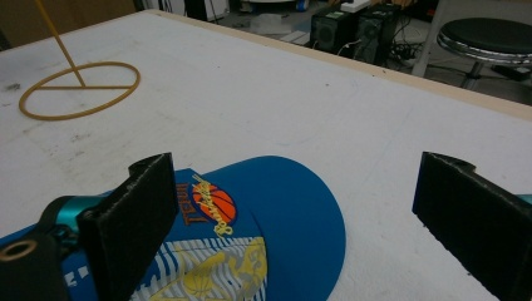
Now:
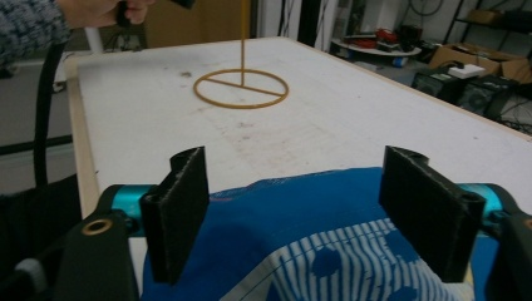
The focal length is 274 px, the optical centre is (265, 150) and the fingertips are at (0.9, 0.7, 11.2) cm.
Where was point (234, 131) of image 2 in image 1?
[65, 148]
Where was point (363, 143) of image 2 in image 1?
[213, 122]
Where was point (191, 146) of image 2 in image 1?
[6, 183]
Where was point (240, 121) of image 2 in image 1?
[75, 133]
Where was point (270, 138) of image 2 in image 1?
[109, 146]
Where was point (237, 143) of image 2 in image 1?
[67, 163]
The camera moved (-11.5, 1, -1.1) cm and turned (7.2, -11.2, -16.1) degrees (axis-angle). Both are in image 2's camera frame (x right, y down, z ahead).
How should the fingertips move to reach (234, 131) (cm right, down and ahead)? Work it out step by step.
Match in image 1: (65, 148)
Lens distortion: small
Corrected for the turn = (65, 148) rotated by (-7.2, 11.2, 16.1) degrees = (140, 138)
Shift in x = 140 - 234 = -94 px
Pixels from centre = 140 - 265 = -125 px
Depth = (focal length × move right - pixels from centre × move ahead) / shift = (274 × (-11.5) - (-125) × (-1.1)) / (-94) = (-3151 - 137.5) / (-94) = -3288.5 / (-94) = 35.0 cm
Right of the camera = (x - centre x) × depth / focal length = (234 - 265) × 35.0 / 274 = -4.0 cm
Down from the camera = (y - centre y) × depth / focal length = (131 - 150) × 35.0 / 274 = -2.4 cm
Offset = (right, down, depth) - fingertips = (-4.0, -2.4, 35.0) - (0.9, 0.7, 11.2) = (-4.9, -3.1, 23.8) cm
Between the fingers? no
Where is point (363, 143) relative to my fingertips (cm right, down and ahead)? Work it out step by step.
Match in image 1: (213, 122)
Lens distortion: small
Corrected for the turn = (213, 122) rotated by (-7.2, 11.2, 16.1) degrees = (271, 151)
Shift in x = 271 - 363 = -92 px
Pixels from centre = 271 - 265 = 6 px
Depth = (focal length × move right - pixels from centre × move ahead) / shift = (274 × (-11.5) - 6 × (-1.1)) / (-92) = (-3151 - (-6.6)) / (-92) = -3144.4 / (-92) = 34.2 cm
Right of the camera = (x - centre x) × depth / focal length = (363 - 265) × 34.2 / 274 = 12.2 cm
Down from the camera = (y - centre y) × depth / focal length = (143 - 150) × 34.2 / 274 = -0.9 cm
Offset = (right, down, depth) - fingertips = (12.2, -0.9, 34.2) - (0.9, 0.7, 11.2) = (11.3, -1.6, 23.0) cm
Between the fingers? no
